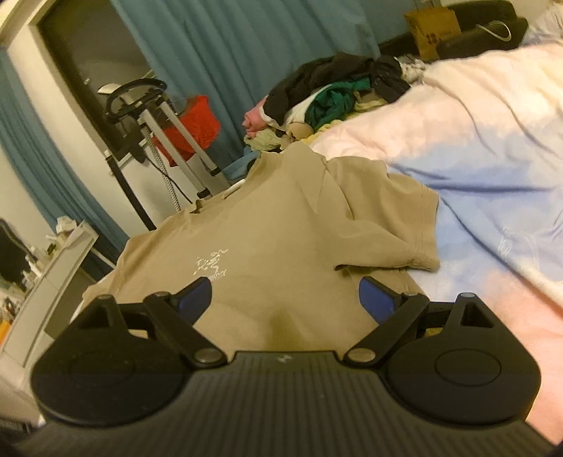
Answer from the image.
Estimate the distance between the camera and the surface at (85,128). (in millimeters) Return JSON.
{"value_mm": 1211}
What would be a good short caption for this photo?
A robot gripper reaches toward a tan shirt laid on a bed.
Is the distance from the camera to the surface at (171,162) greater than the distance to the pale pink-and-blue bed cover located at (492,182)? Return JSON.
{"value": true}
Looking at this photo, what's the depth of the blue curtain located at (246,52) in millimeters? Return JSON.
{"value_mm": 1125}
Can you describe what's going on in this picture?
A tan shirt is spread over the edge of a bed with a pale pink-and-blue cover, with a black gripper in the foreground and a pile of clothes and blue curtains behind.
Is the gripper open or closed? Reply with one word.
Open
